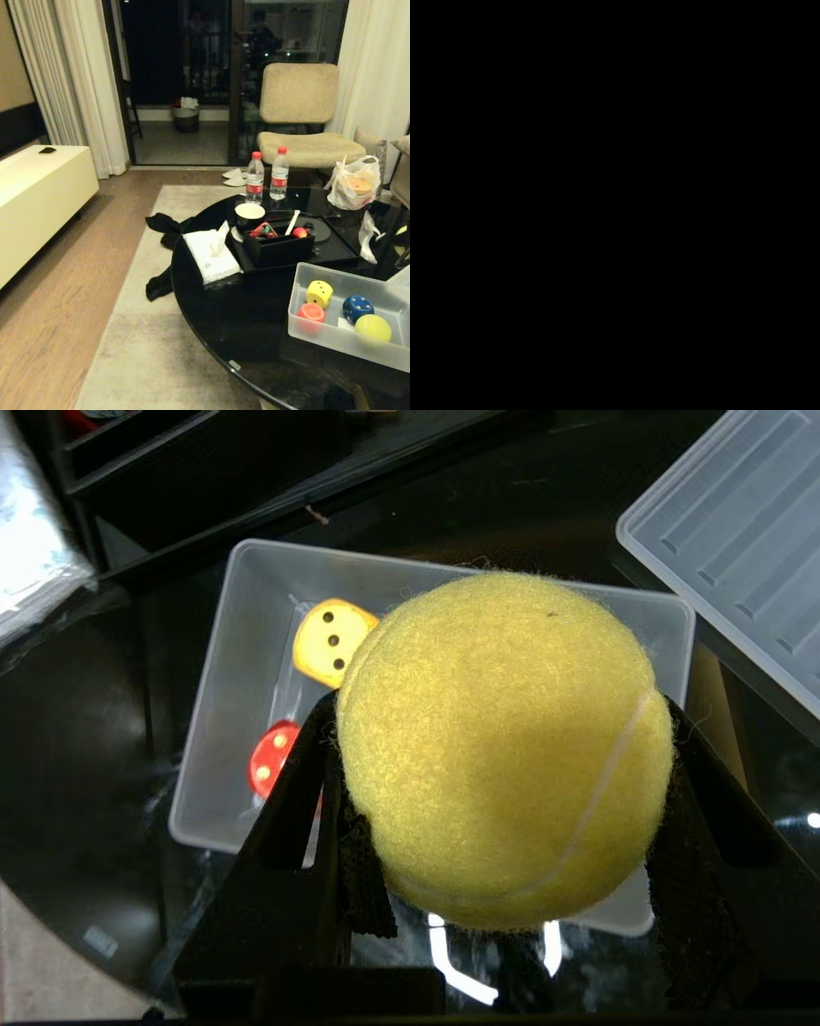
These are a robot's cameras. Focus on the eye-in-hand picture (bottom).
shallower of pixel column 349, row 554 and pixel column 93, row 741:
Pixel column 349, row 554.
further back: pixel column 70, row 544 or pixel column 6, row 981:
Pixel column 6, row 981.
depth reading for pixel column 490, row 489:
15.6 in.
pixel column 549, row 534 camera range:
15.2 in.
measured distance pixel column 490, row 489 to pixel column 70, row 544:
12.3 in.
